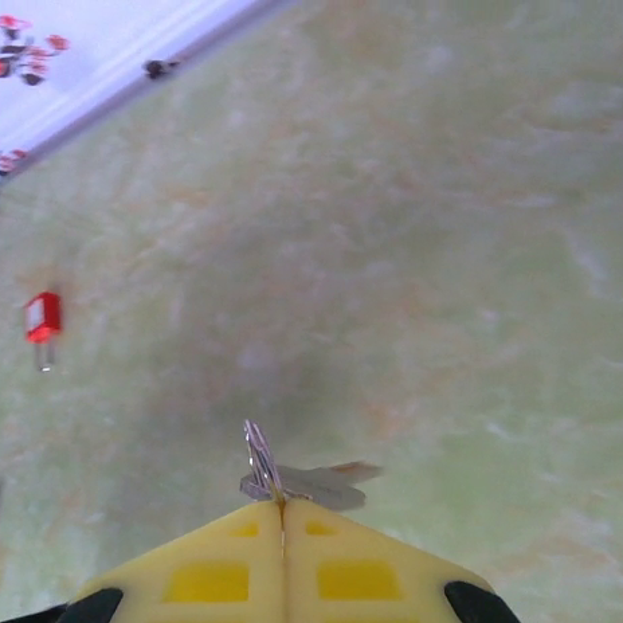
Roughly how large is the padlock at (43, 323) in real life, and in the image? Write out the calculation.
True size ≈ 8.8 cm
Edge pixels: (43, 292), (43, 371)
Size in the image = 371 - 292 = 79 px
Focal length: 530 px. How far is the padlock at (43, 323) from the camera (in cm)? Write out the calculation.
Distance = focal length * true size / size in the image = 530 * 8.8 / 79 = 59.0 cm
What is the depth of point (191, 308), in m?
0.450
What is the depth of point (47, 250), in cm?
62.7
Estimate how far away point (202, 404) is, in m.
0.419
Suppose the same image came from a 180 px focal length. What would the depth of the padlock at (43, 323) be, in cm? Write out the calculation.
Distance = focal length * true size / size in the image = 180 * 8.8 / 79 = 20.1 cm
